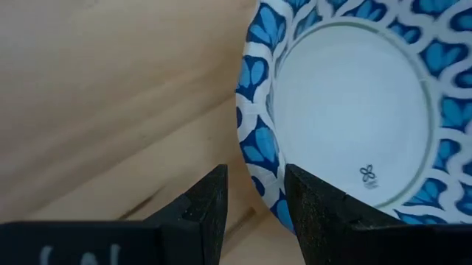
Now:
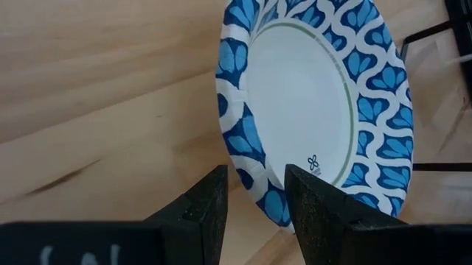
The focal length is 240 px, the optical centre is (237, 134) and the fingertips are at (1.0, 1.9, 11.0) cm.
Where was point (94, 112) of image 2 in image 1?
[156, 143]
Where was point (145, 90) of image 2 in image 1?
[194, 116]
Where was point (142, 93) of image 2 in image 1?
[192, 119]
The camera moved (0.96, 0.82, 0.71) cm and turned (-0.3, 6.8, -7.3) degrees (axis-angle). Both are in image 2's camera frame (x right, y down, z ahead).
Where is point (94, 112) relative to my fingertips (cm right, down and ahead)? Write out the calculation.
In image 1: (156, 143)
Lens distortion: small
Without the rotation = (156, 143) rotated by (0.3, -6.8, 7.3) degrees = (122, 129)
Parallax in x = 122 - 94 = 28 px
Pixels from centre = 122 - 237 = -115 px
Depth = (focal length · move right - pixels from centre · move ahead) / parallax = (240 · 0.96 - (-115) · 0.71) / 28 = (230.4 - (-81.65)) / 28 = 312.05 / 28 = 11.1 cm
Right of the camera = (x - centre x) · depth / focal length = (94 - 237) · 11.1 / 240 = -6.6 cm
Down from the camera = (y - centre y) · depth / focal length = (112 - 134) · 11.1 / 240 = -1.0 cm
From the fingertips = (right, down, depth) - fingertips = (-6.6, -1.0, 11.1) - (1.0, 1.9, 11.0) = (-7.6, -2.9, 0.1) cm
Would the fingertips close on that exact spot? no
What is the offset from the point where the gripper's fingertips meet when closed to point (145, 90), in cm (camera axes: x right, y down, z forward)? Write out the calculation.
In image 1: (194, 116)
Lens distortion: small
Without the rotation = (194, 116) rotated by (0.3, -6.8, 7.3) degrees = (167, 107)
Parallax in x = 167 - 145 = 22 px
Pixels from centre = 167 - 237 = -70 px
Depth = (focal length · move right - pixels from centre · move ahead) / parallax = (240 · 0.96 - (-70) · 0.71) / 22 = (230.4 - (-49.7)) / 22 = 280.1 / 22 = 12.7 cm
Right of the camera = (x - centre x) · depth / focal length = (145 - 237) · 12.7 / 240 = -4.9 cm
Down from the camera = (y - centre y) · depth / focal length = (90 - 134) · 12.7 / 240 = -2.3 cm
From the fingertips = (right, down, depth) - fingertips = (-4.9, -2.3, 12.7) - (1.0, 1.9, 11.0) = (-5.9, -4.2, 1.7) cm
Would the fingertips close on that exact spot? no
